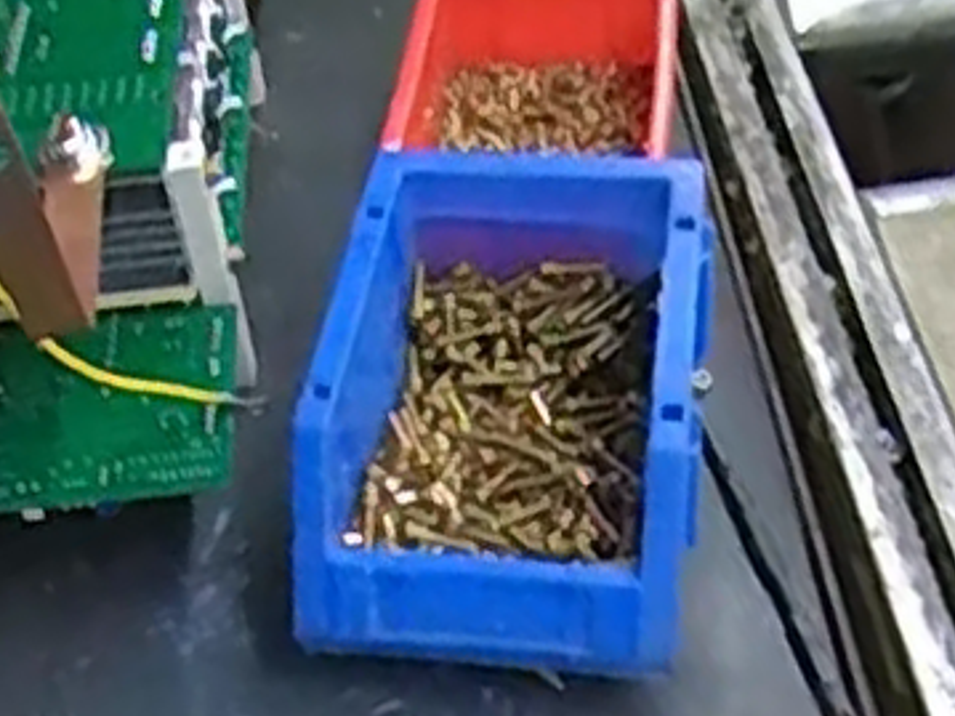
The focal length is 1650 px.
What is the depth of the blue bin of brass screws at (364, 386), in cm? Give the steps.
Endpoints: (500, 155), (500, 666)
Actual size ≈ 15.3 cm
Apparent size = 666 − 155 = 511 px
Depth = focal length × actual size ÷ apparent size = 1650 × 15.3 ÷ 511 = 49.4 cm
